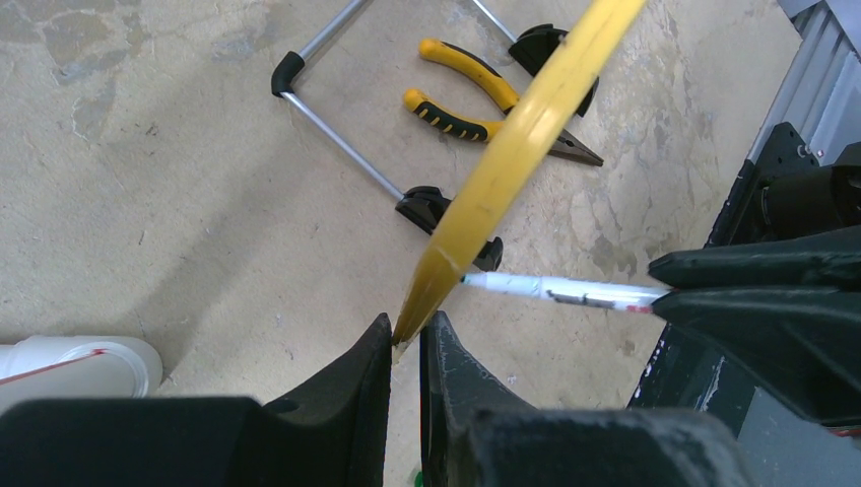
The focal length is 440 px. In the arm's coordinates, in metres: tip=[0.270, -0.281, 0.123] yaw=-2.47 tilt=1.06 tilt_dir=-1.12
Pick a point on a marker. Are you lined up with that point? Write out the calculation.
Marker: pixel (569, 291)
Spot straight below the gripper: (348, 320)
Offset right in the picture ~ 0.057 m
Offset up in the picture ~ 0.011 m
Picture right, in the arm's axes = (cos(yaw), sin(yaw)) = (cos(-2.47), sin(-2.47)) = (-0.783, -0.622)
Picture up, in the arm's axes = (-sin(yaw), cos(yaw)) = (0.622, -0.783)
Move = offset right * picture right + offset up * picture up = 0.057 * (-0.783, -0.622) + 0.011 * (0.622, -0.783) = (-0.038, -0.044) m
Target = tip + move = (0.270, -0.281) + (-0.038, -0.044) = (0.232, -0.325) m
Distance to move = sqrt((-0.038)**2 + (-0.044)**2) = 0.058 m
Lined up (within 0.02 m)? 0.058 >= 0.02, so no
